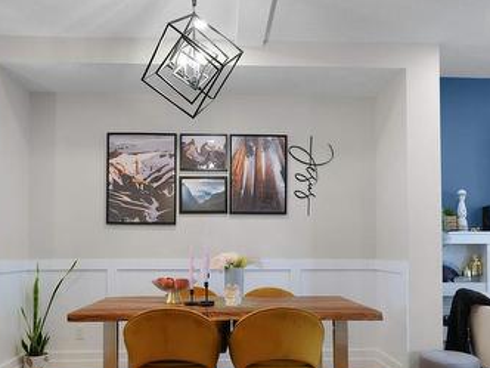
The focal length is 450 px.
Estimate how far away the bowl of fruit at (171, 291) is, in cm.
289.5
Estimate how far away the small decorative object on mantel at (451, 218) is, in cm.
407.0
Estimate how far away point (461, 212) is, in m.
4.10
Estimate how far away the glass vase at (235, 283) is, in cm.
326.4
